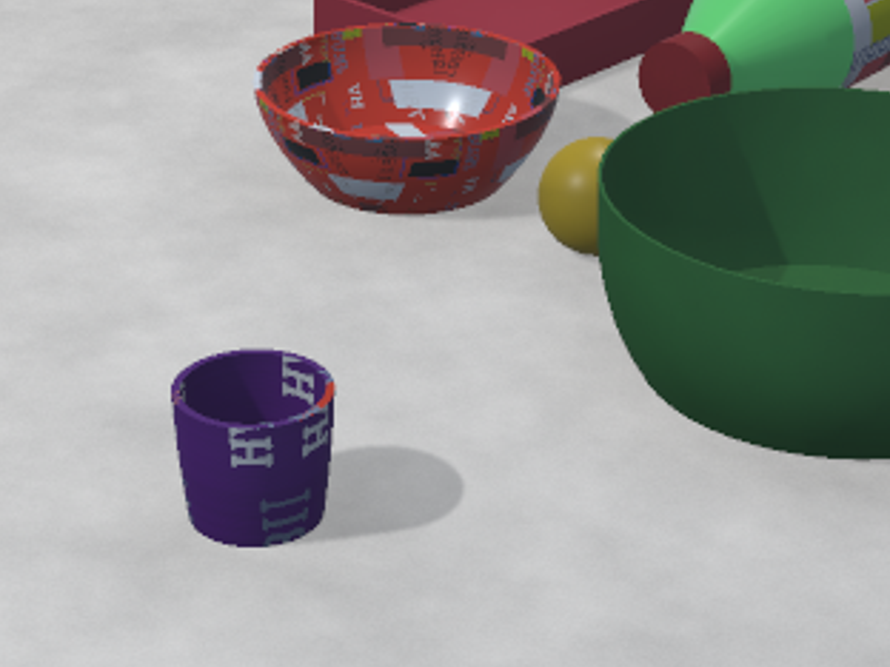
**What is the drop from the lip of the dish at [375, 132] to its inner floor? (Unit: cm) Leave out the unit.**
3

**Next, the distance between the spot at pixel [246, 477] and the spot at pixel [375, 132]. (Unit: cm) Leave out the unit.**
27

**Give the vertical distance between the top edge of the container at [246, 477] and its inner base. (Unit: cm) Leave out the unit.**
3

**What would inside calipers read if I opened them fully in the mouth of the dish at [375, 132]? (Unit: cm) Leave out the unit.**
10

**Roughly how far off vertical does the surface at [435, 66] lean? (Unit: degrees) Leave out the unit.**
24

